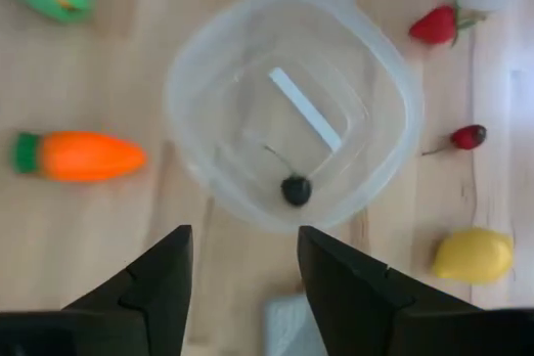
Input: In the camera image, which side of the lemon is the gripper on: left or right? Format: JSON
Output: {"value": "left"}
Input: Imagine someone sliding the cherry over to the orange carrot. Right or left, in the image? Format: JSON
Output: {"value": "left"}
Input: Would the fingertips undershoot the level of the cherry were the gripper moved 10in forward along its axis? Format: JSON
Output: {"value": false}
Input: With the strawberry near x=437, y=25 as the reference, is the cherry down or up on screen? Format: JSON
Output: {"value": "down"}
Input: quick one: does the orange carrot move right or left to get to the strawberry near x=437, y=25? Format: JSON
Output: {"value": "right"}
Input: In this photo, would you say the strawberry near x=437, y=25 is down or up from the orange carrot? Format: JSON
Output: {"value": "up"}
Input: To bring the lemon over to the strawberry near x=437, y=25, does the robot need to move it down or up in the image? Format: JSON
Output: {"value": "up"}
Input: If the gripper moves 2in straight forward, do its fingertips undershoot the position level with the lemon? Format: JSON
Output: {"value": true}
